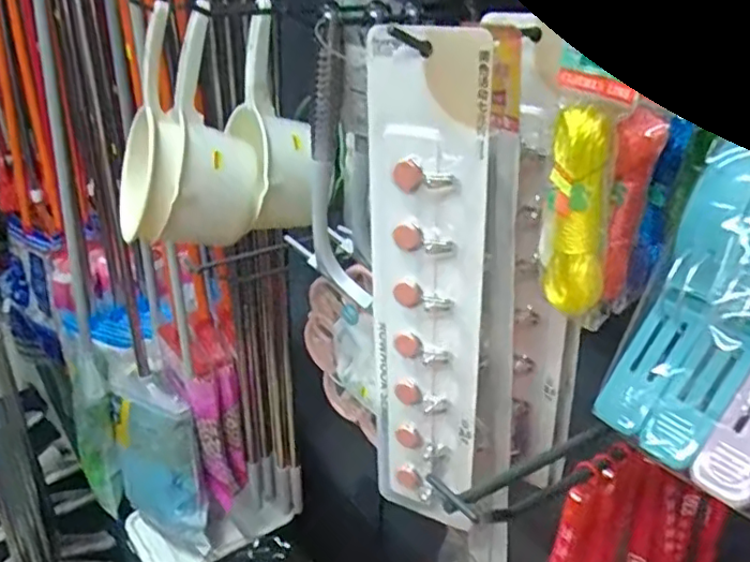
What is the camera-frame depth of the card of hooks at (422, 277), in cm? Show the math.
Opposite edges: (428, 27), (428, 516)
Real span parallel to the image plane ≈ 35.2 cm
Span in pixels = 516 - 27 = 489 px
Focal length ≈ 640 px
Depth = focal length * real span / span in pixels = 640 * 35.2 / 489 = 46.1 cm
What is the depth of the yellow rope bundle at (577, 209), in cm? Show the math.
Opposite edges: (585, 105), (567, 315)
Real span parallel to the image plane ≈ 10.8 cm
Span in pixels = sqrt((585 - 567)^2 + (315 - 105)^2) = 211 px
Depth = focal length * real span / span in pixels = 640 * 10.8 / 211 = 32.8 cm
